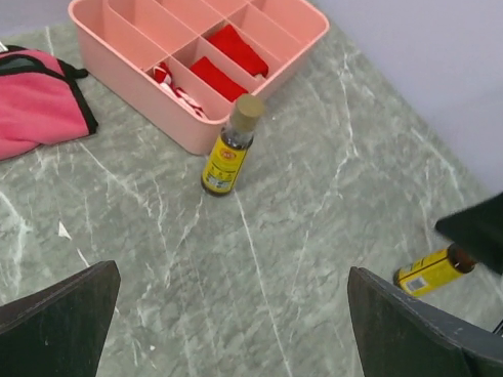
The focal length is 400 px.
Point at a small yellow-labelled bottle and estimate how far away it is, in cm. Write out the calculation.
Position in the image: (225, 160)
Opposite edges: (217, 138), (247, 151)
Span in the image = √((247 - 217)² + (151 - 138)²) = 33 px
True span ≈ 3.5 cm
Distance = focal length × true span / span in the image = 400 × 3.5 / 33 = 42.4 cm
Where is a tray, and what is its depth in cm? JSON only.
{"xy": [276, 27], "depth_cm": 59.1}
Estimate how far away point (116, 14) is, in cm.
50.8
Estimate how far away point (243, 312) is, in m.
0.463
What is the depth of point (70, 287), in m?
0.112
